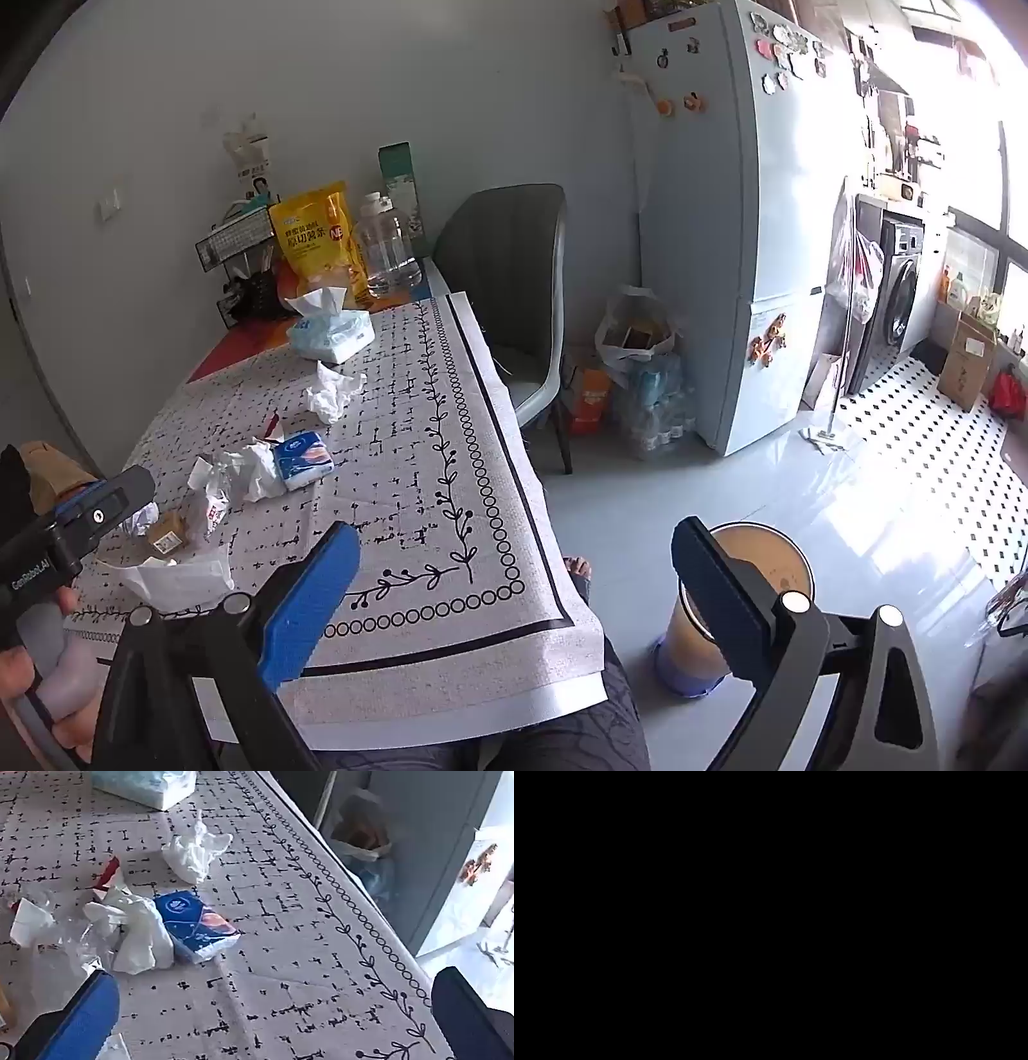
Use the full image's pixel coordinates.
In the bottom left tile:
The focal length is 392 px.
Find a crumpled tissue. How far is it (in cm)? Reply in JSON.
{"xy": [196, 854], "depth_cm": 39.3}
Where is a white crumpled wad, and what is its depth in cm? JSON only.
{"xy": [134, 930], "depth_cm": 28.1}
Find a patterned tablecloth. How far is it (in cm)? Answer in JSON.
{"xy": [285, 902], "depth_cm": 40.2}
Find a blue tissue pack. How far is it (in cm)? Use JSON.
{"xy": [196, 927], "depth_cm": 31.5}
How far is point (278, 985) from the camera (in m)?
0.31
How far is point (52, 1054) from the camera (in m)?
0.07
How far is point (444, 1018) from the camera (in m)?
0.10
